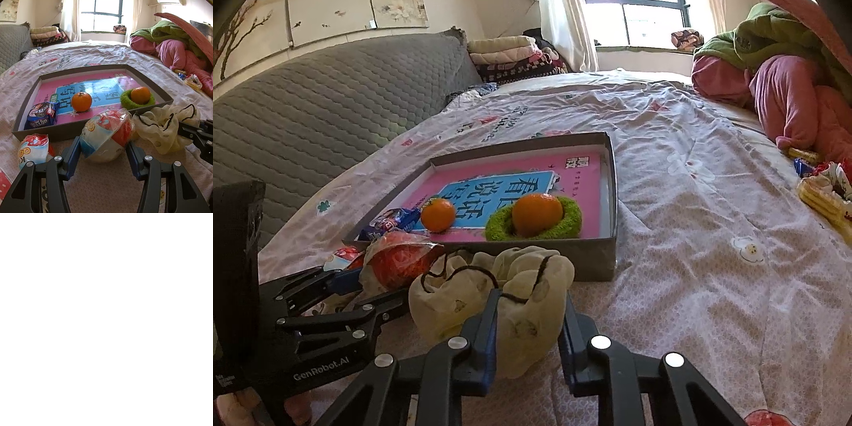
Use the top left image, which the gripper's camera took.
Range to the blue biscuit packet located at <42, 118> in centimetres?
13.4
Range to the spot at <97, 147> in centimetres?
8.5
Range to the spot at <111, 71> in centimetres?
33.5
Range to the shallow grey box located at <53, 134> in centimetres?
12.6
